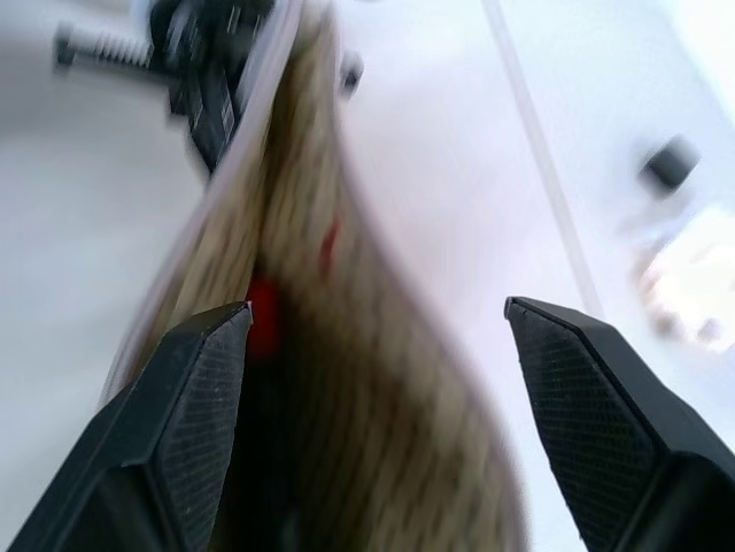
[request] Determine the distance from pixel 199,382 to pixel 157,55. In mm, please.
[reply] about 160 mm
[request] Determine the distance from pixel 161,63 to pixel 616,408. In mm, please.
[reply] about 193 mm
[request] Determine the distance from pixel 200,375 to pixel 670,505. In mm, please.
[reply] about 68 mm
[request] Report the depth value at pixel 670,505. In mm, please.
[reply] about 58 mm
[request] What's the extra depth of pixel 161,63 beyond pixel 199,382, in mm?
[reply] about 108 mm
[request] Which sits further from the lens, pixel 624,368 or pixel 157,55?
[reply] pixel 157,55
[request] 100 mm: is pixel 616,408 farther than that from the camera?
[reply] no
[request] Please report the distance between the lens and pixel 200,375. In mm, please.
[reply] about 71 mm
